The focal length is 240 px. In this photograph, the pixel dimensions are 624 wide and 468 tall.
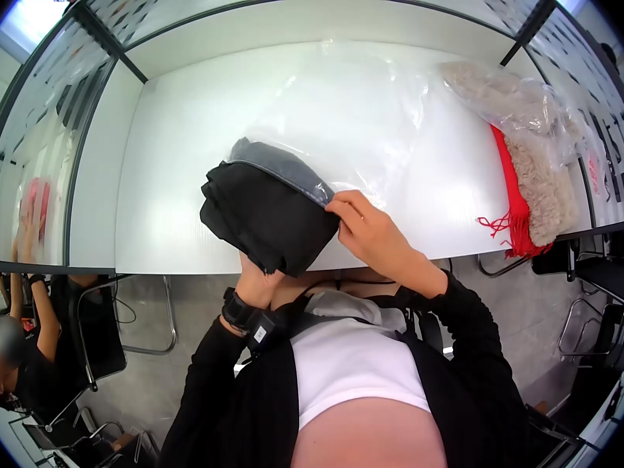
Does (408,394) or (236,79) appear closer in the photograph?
(408,394)

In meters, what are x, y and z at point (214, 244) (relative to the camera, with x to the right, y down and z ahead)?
(-0.158, 0.017, 0.368)

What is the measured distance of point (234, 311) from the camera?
30.3cm

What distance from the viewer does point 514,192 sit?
0.34 m

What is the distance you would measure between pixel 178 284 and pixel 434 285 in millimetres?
1115

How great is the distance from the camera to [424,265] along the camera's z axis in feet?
0.91

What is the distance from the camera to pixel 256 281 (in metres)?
0.31

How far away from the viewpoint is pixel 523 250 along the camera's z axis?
343mm

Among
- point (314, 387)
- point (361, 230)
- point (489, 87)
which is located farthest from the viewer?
point (489, 87)

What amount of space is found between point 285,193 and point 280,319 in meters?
0.17

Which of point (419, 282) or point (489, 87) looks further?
point (489, 87)

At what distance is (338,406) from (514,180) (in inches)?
19.12

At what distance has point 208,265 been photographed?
36.4 cm

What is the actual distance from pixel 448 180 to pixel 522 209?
0.600 feet

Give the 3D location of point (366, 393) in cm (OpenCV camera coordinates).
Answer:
(5.1, 14.5, 18.0)

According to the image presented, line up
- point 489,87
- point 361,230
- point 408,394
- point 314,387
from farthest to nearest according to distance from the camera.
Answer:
point 489,87, point 361,230, point 314,387, point 408,394

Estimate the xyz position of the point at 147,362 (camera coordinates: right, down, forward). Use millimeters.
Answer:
(-901, 720, 952)

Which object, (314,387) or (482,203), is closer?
(314,387)

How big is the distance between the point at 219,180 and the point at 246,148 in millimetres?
81

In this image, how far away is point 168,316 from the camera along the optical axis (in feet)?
3.27

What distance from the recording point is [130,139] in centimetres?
40.4

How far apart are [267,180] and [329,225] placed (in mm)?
99

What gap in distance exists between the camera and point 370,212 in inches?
10.33
